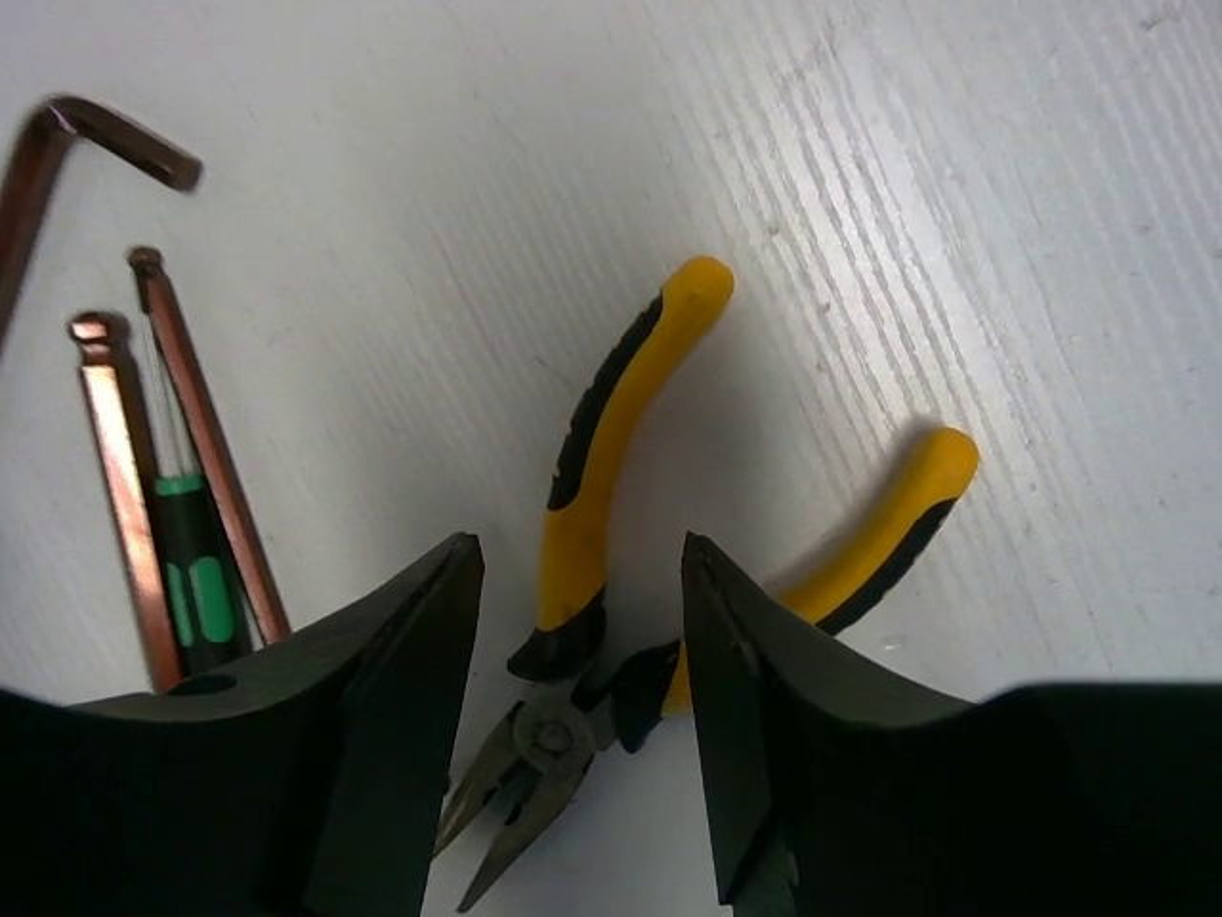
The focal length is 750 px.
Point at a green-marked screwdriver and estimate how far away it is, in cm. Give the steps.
Pixel: (193, 549)
Opposite edges: (152, 506), (208, 493)
Apparent size = sqrt((208 - 152)^2 + (506 - 493)^2) = 57 px
Actual size ≈ 1.4 cm
Distance = focal length * actual size / apparent size = 750 * 1.4 / 57 = 18.4 cm
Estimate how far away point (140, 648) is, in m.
0.194
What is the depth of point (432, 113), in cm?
15.4
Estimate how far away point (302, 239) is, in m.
0.164
